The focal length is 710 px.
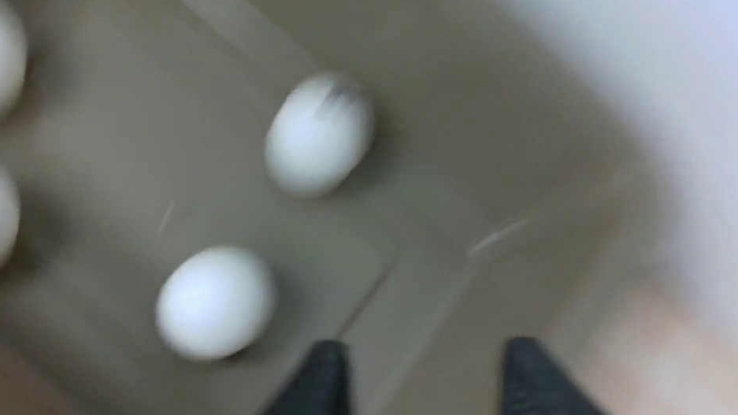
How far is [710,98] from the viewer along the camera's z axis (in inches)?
10.65

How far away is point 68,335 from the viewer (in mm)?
295

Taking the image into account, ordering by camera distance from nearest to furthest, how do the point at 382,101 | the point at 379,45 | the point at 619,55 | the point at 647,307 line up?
1. the point at 619,55
2. the point at 379,45
3. the point at 382,101
4. the point at 647,307

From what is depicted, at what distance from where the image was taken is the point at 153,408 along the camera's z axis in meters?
0.295

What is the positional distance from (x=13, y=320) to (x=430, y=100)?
0.638 feet

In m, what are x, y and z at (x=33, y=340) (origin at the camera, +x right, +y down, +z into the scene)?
(-0.132, 0.053, 0.291)

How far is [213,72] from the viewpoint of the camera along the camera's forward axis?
0.332 m

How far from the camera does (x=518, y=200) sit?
335 mm

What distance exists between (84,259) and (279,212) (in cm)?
8.2

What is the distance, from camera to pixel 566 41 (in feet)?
0.954

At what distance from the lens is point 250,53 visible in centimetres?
33.9

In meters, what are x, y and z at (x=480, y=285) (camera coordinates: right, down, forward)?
(0.053, 0.037, 0.334)

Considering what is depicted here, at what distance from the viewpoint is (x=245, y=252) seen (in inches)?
12.47

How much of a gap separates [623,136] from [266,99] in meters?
0.161

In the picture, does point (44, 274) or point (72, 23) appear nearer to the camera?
point (44, 274)

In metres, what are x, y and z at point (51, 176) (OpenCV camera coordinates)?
(-0.133, -0.013, 0.308)

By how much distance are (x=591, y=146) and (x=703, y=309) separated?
0.143m

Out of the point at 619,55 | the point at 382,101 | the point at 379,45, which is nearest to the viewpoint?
the point at 619,55

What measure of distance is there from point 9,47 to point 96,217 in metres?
0.075

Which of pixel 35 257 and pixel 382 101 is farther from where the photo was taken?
pixel 382 101

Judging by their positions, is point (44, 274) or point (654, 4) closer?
point (654, 4)

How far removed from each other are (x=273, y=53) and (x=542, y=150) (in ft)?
0.443

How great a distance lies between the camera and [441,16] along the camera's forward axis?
0.921 feet
